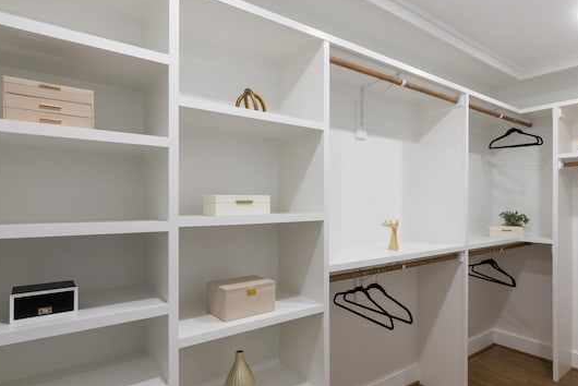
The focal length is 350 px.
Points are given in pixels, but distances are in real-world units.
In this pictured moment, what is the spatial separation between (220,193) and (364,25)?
142cm

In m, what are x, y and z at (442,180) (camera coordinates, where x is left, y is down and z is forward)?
(-1.08, -0.09, 2.42)

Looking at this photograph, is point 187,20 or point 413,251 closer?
point 187,20

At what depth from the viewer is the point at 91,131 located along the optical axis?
1068 mm

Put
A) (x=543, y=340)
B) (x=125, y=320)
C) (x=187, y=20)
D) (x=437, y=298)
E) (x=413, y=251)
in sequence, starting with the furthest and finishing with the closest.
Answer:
1. (x=543, y=340)
2. (x=437, y=298)
3. (x=413, y=251)
4. (x=187, y=20)
5. (x=125, y=320)

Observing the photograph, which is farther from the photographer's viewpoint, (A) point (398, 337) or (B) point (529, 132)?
(B) point (529, 132)

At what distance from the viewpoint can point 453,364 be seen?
2.32 m

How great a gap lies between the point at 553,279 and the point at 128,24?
10.6 feet

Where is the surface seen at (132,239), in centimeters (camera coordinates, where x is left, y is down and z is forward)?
(64, 19, 144)

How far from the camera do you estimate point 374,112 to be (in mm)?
2362

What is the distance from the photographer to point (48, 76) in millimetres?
1294

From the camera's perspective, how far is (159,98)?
4.21 feet

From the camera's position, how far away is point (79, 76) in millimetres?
1311

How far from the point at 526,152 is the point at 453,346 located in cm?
193

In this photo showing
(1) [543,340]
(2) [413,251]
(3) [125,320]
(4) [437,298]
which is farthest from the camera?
(1) [543,340]

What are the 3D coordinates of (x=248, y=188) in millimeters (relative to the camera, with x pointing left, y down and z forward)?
(204, -23, 1756)

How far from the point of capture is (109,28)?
1.40 m

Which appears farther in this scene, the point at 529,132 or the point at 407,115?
the point at 529,132

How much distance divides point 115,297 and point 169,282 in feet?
0.86

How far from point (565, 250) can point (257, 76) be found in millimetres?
2758

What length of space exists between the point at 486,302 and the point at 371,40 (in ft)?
8.76

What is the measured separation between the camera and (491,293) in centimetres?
333

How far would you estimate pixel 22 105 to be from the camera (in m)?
1.02
